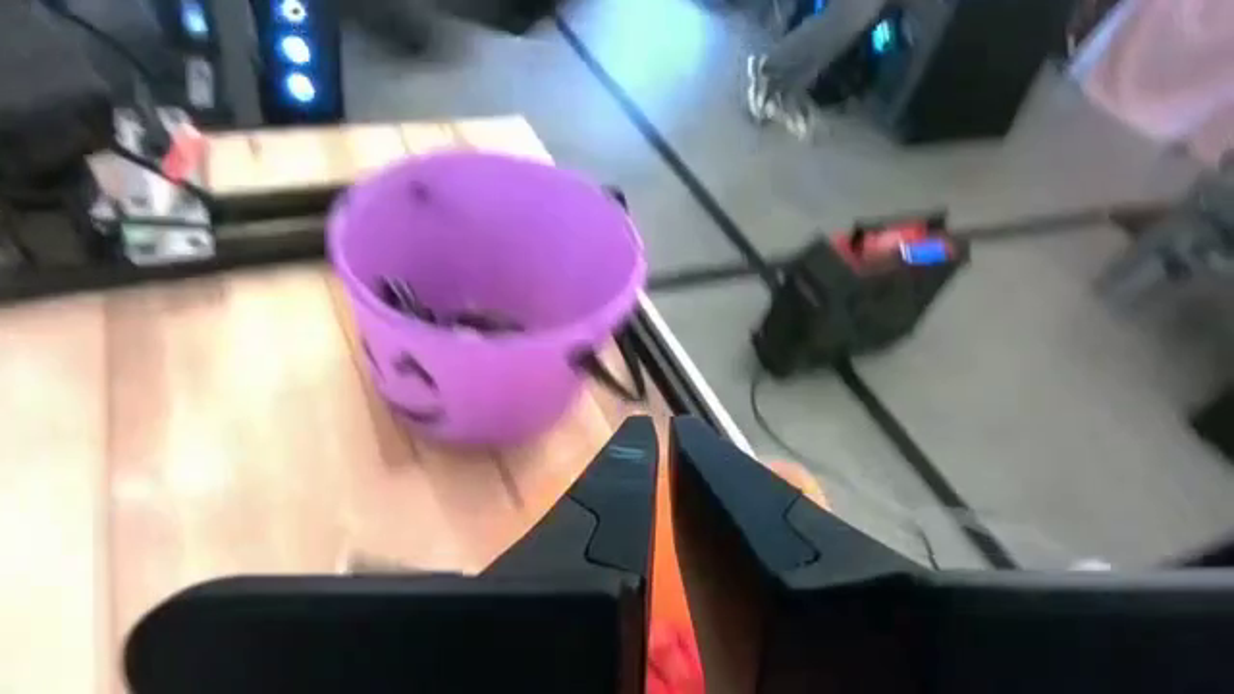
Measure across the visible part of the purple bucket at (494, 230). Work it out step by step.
Actual size: about 19.3 cm
Opposite edges: (451, 153), (547, 428)
Size in the image = sqrt((547 - 451)^2 + (428 - 153)^2) = 291 px
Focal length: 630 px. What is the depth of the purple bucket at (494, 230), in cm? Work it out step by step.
Distance from the camera = focal length * actual size / size in the image = 630 * 19.3 / 291 = 41.8 cm
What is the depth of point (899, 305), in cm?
168.1
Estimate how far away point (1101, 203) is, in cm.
302.5
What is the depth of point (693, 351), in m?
1.72
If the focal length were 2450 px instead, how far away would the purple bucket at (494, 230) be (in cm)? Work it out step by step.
Distance from the camera = focal length * actual size / size in the image = 2450 * 19.3 / 291 = 162.5 cm
